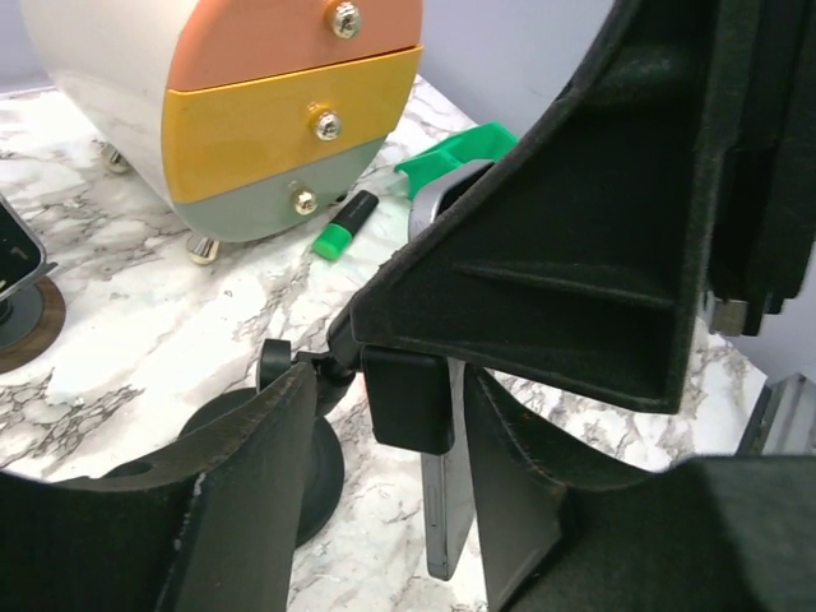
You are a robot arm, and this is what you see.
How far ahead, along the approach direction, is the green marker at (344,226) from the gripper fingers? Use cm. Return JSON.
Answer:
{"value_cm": 29.0}
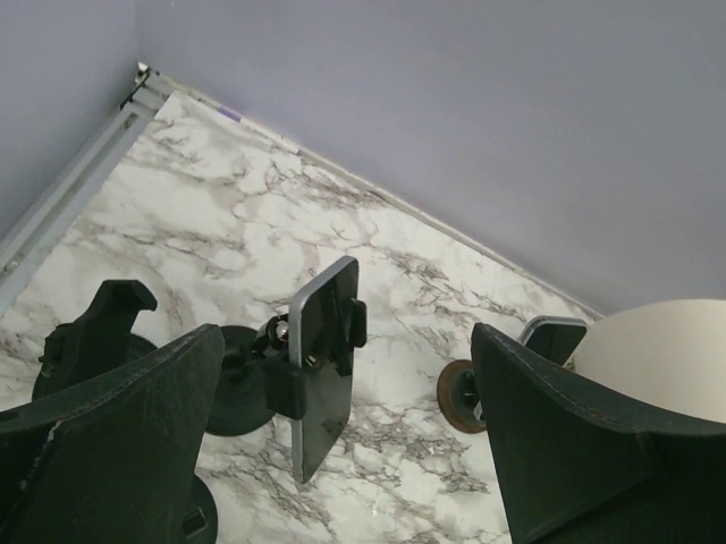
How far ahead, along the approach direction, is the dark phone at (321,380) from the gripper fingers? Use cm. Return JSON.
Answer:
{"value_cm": 4.5}
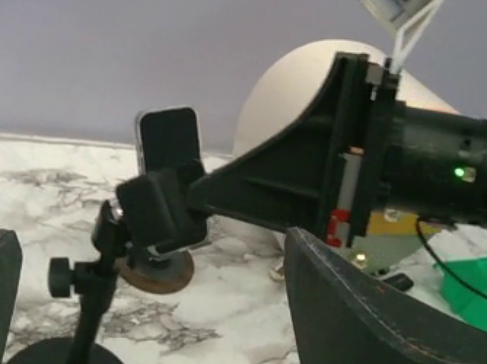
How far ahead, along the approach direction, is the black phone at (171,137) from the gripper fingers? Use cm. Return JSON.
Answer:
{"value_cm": 31.8}
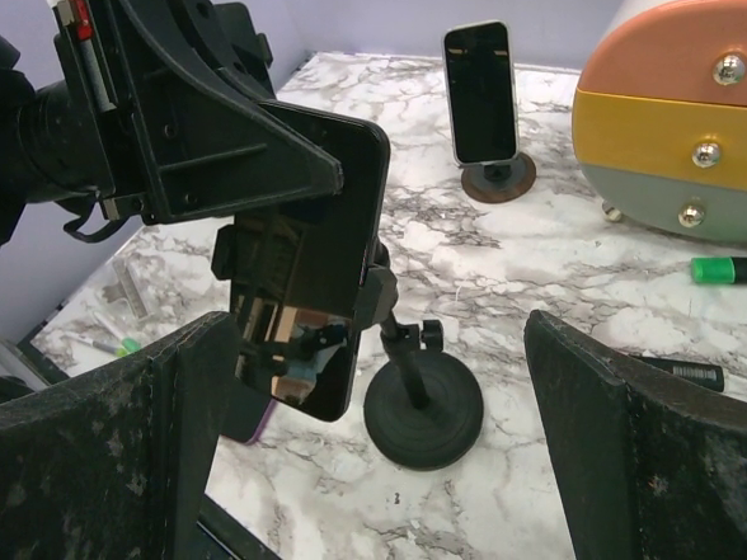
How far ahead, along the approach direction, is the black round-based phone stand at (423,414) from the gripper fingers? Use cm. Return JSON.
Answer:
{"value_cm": 10.6}
